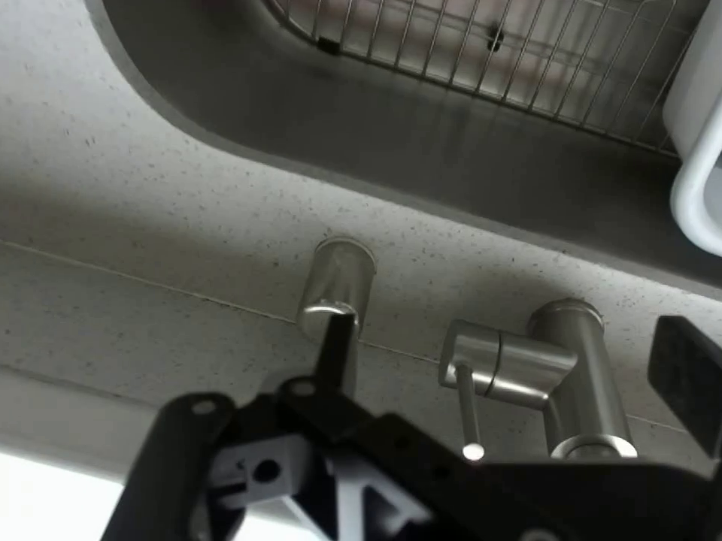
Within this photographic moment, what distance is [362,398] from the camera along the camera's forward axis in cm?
38.8

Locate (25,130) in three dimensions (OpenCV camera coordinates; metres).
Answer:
(-0.215, -0.090, 0.372)

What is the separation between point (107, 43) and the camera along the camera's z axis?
0.334m

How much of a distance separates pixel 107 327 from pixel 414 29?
36.8 cm

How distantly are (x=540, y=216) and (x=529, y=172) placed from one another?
7.4 cm

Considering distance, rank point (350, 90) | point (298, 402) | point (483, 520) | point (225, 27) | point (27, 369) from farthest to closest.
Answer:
point (350, 90) → point (225, 27) → point (27, 369) → point (298, 402) → point (483, 520)

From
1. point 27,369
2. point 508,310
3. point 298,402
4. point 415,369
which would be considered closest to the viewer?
point 298,402

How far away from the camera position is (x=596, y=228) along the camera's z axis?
0.403 metres

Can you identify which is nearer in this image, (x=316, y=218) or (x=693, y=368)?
(x=693, y=368)

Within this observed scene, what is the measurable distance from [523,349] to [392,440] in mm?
264

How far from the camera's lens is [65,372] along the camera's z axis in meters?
0.353

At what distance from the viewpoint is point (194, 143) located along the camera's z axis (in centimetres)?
35.9

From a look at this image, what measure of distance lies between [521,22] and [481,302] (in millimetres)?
280

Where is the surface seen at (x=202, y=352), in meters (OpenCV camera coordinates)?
(-0.109, 0.057, 0.391)

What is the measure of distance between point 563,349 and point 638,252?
4.29 inches

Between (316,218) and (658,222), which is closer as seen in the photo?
(316,218)

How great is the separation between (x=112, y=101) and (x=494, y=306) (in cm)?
28.5

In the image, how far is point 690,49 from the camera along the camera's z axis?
1.510 feet

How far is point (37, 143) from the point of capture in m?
0.377

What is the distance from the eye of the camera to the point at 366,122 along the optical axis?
45.0cm

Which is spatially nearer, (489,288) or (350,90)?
(489,288)

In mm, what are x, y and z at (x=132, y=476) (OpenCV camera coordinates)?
(-37, 33, 92)

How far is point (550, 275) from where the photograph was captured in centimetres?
37.2
